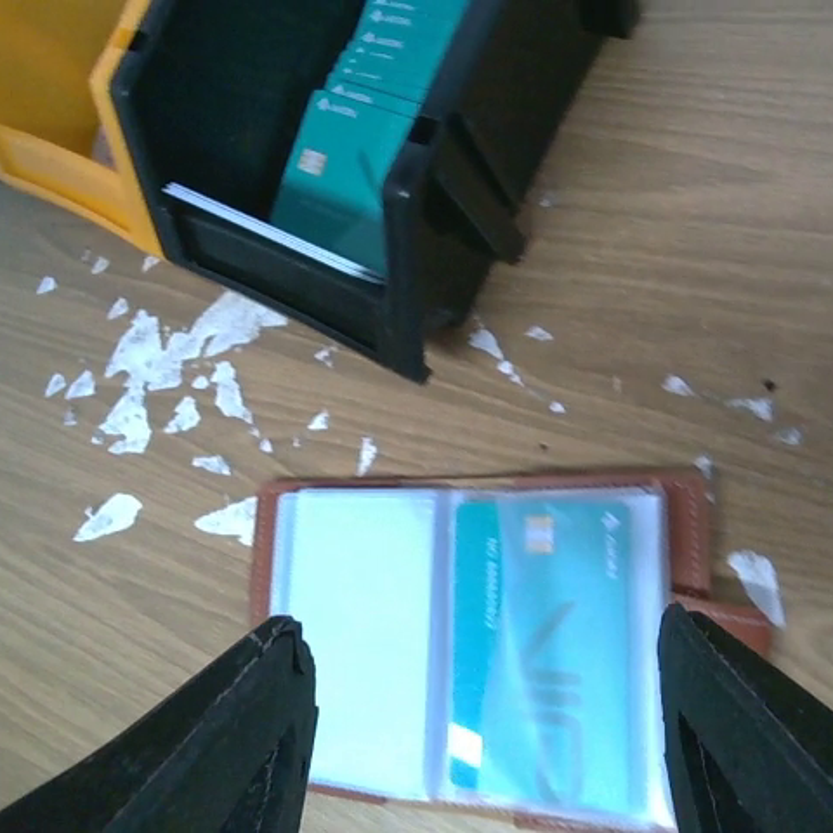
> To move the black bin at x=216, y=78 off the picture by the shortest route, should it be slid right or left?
Left.
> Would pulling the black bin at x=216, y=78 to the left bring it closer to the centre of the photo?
No.
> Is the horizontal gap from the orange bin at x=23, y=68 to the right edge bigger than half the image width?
Yes.
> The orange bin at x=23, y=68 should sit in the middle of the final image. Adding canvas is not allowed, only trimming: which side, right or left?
Right.
